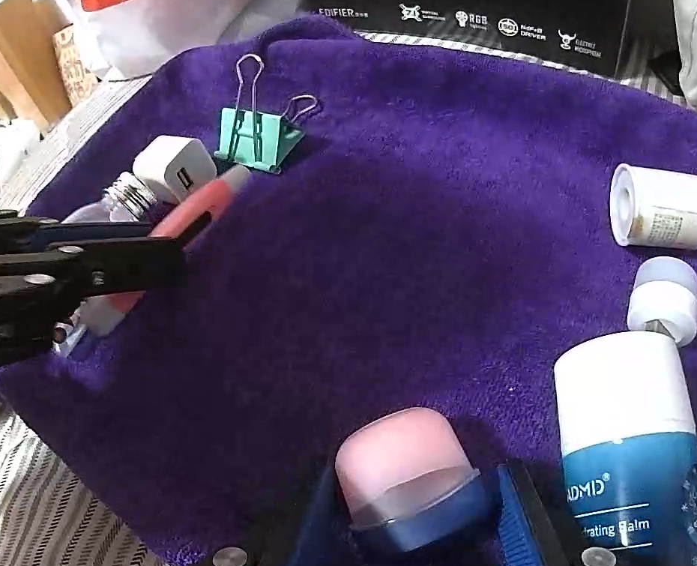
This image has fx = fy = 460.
If I drew a straight line from the blue-and-white balm tube at x=629, y=444 to the small white bottle at x=665, y=298, how long would it be? Use centimetres. Just the number. -> 5.4
What's the distance from my viewpoint to the small white bottle at x=665, y=298? Use centimetres. Just the number. -> 11.1
Does the gap between the lens and the spot at x=152, y=4 exceed 40 cm? Reply YES or NO. -> NO
which one closer to camera, the pink lid at x=405, y=467 or the blue-and-white balm tube at x=629, y=444? -> blue-and-white balm tube
From the white cap at x=663, y=208, how far is the spot at x=166, y=226? Use centimetres. Just the number. -> 17.8
